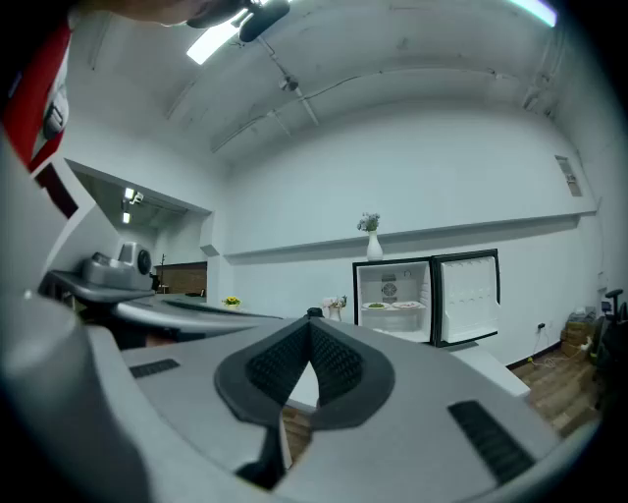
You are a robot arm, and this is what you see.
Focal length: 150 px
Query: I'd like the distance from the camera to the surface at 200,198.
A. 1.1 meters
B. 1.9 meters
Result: B
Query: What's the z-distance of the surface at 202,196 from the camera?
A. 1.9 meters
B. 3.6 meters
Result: A
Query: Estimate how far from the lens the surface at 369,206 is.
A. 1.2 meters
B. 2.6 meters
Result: A
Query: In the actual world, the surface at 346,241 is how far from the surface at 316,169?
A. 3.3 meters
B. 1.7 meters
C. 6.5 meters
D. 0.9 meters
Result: D
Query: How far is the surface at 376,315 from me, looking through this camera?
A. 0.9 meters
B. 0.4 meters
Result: A
